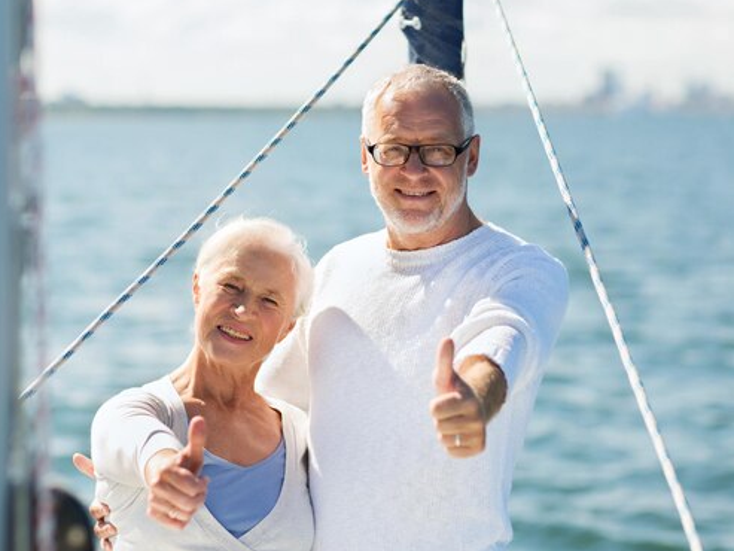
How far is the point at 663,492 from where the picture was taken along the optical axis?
936 cm

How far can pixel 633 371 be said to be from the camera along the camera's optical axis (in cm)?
220

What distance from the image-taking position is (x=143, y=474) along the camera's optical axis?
222cm

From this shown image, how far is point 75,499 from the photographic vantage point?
1.47 m

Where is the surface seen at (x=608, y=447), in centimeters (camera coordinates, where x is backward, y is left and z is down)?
(-1040, -160, 114)

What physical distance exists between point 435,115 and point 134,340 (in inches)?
443

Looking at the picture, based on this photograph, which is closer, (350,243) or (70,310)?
(350,243)

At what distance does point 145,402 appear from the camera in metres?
2.39

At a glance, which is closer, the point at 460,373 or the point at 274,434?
the point at 460,373

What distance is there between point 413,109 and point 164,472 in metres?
0.71

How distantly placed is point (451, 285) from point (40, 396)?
1.18 m

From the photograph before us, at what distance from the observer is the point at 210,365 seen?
97.1 inches

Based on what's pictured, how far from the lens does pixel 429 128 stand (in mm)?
2443

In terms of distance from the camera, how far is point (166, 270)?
60.0 feet

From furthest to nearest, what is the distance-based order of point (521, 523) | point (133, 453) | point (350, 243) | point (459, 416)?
1. point (521, 523)
2. point (350, 243)
3. point (133, 453)
4. point (459, 416)

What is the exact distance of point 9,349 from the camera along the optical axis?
52.2 inches

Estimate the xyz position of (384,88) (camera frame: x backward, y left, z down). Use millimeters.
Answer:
(-2504, -29, -299)

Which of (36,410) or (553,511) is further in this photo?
(553,511)

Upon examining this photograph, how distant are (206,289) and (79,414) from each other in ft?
28.6

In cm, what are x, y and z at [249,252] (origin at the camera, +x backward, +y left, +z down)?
(-246, 18, -4)

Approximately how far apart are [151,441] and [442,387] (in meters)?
0.52

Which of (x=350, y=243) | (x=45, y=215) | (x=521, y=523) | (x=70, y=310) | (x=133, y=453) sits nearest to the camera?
(x=45, y=215)

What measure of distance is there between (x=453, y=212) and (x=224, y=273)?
38cm
